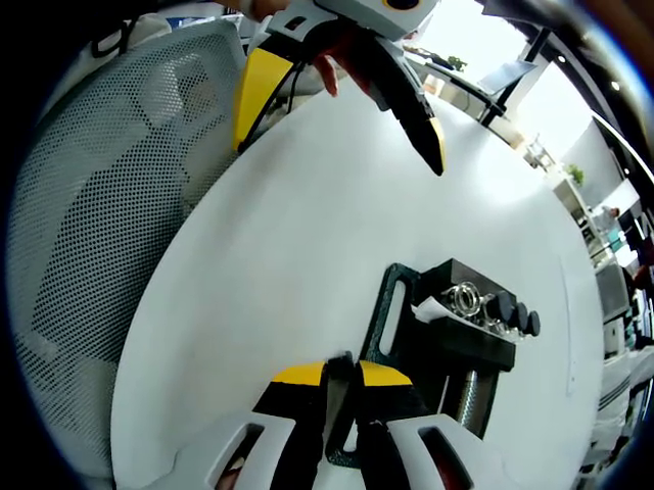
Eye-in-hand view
Prompt: Work out how far the base flange seen at 380,307 is from the camera's viewpoint. No need to be exact.
Response: The camera is 145 millimeters from the base flange seen at 380,307.

Prompt: Compute the depth of the surface at 277,149 in camera coordinates. No need to be exact.
Response: It's 196 millimeters away.

Prompt: Quick one: depth of the surface at 208,244? No need to be exact.
Response: Close to 139 millimeters.

